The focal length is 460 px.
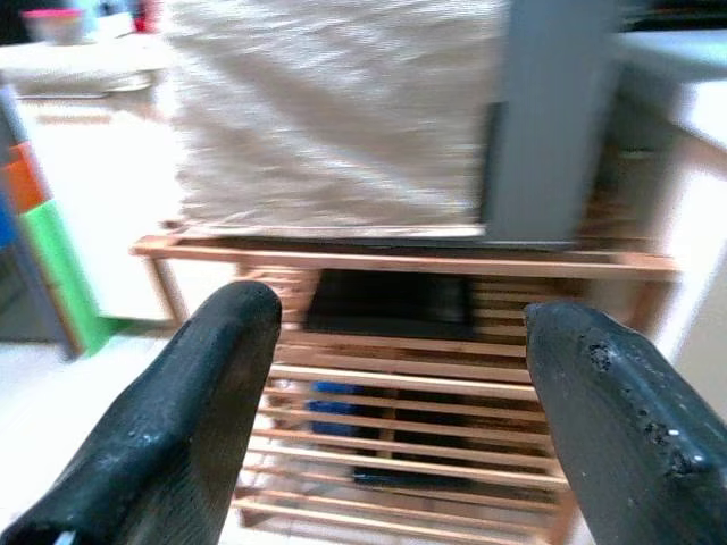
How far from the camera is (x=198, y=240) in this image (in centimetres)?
53.9

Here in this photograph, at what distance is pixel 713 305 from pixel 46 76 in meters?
1.226

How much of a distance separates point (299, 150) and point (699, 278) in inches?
15.65

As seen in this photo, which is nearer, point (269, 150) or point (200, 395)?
point (200, 395)

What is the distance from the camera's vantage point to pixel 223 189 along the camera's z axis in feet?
1.600

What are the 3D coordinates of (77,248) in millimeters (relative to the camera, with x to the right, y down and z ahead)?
(-772, -46, 1240)

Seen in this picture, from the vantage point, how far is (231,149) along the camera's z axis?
0.464 m

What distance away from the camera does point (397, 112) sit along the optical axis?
1.368 ft

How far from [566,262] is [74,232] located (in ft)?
4.037

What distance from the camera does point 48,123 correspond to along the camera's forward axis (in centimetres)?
105.7

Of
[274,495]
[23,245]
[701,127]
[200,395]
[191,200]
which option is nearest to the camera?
[200,395]

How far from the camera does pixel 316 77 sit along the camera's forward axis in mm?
411

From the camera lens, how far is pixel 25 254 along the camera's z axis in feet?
3.697

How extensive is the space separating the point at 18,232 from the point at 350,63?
1061mm

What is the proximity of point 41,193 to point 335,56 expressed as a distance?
1039 millimetres

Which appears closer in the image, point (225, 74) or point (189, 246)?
point (225, 74)

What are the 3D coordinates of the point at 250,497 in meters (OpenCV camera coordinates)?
(-0.209, 0.431, 0.849)

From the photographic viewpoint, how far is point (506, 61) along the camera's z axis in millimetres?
381

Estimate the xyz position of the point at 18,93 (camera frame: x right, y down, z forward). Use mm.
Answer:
(-766, -381, 1023)

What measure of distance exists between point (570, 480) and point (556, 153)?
0.395m

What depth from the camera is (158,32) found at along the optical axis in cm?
44.7

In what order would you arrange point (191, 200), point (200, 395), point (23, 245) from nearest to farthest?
point (200, 395)
point (191, 200)
point (23, 245)

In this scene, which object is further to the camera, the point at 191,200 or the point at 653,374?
the point at 191,200
